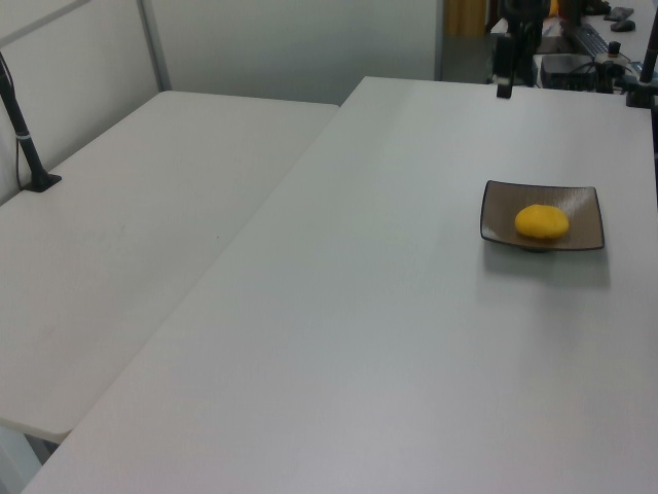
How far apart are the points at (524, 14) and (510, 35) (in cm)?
3.6
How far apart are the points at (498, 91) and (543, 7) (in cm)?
13.1
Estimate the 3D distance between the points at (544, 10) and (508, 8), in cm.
5.1
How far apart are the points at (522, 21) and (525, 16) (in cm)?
0.7
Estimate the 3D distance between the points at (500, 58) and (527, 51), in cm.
12.0
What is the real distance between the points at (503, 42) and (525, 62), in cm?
13.0
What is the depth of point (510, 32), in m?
0.929
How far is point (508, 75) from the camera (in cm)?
92.8
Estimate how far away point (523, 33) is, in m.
0.934
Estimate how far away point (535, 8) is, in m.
0.901
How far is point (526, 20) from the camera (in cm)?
91.1
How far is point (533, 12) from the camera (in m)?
0.904
